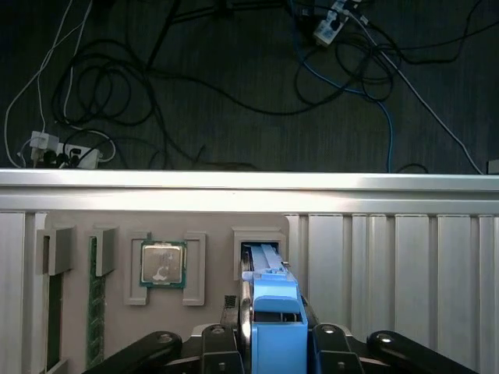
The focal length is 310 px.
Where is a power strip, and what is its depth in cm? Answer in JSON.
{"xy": [89, 158], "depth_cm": 106.5}
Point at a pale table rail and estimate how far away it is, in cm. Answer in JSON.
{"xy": [249, 181], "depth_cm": 27.5}
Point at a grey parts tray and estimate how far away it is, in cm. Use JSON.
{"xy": [117, 226], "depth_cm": 25.8}
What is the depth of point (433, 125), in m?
1.127
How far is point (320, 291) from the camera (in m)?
0.273
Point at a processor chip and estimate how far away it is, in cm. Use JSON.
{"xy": [162, 263], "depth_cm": 24.9}
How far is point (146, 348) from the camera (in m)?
0.097
